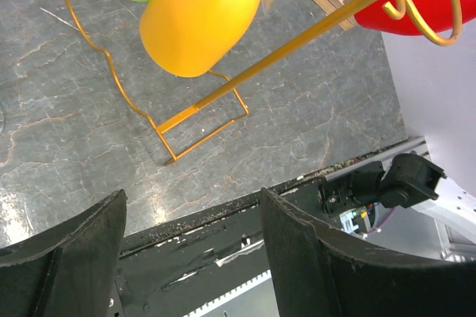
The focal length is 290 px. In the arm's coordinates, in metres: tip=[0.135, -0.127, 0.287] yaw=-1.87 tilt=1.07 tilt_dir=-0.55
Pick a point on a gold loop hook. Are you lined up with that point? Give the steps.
Gold loop hook: pixel (423, 27)
Where the gripper would land if it went straight down: (110, 200)
Offset right in the image ≈ 0.120 m
Offset up in the image ≈ 0.096 m
Image right, in the arm's axes = (cos(yaw), sin(yaw)) = (cos(-1.87), sin(-1.87)) = (-0.295, -0.956)
Image up, in the arm's axes = (-sin(yaw), cos(yaw)) = (0.956, -0.295)
Move = offset right × image right + offset up × image up = 0.120 × (-0.295, -0.956) + 0.096 × (0.956, -0.295) = (0.056, -0.143) m
New position = tip + move = (0.135, -0.127) + (0.056, -0.143) = (0.191, -0.270) m
Length of the move = √(0.056² + (-0.143)²) = 0.154 m
Lined up (within 0.02 m)? 0.154 ≥ 0.02, so no
